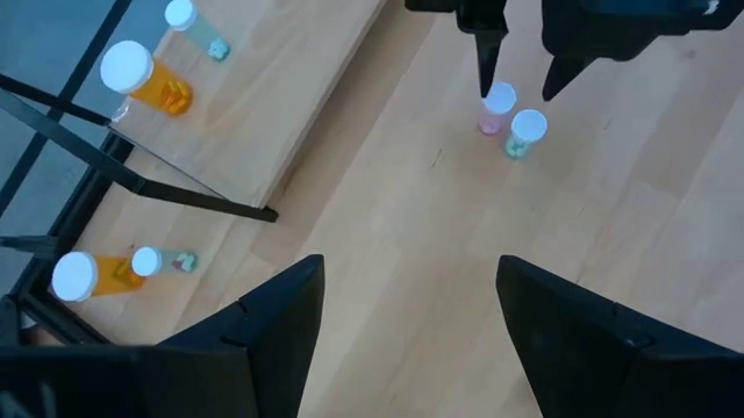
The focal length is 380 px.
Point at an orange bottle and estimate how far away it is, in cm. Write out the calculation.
Pixel: (135, 76)
Edges: (137, 99), (156, 61)
Size in the image = sqrt((156 - 137)^2 + (99 - 61)^2) = 42 px
Real size ≈ 3.8 cm
Depth = focal length * real size / size in the image = 380 * 3.8 / 42 = 34.4 cm
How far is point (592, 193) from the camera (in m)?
0.34
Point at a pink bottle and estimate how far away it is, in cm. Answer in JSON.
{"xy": [500, 102], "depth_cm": 30.5}
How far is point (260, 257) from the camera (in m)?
0.39
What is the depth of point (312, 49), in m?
0.36
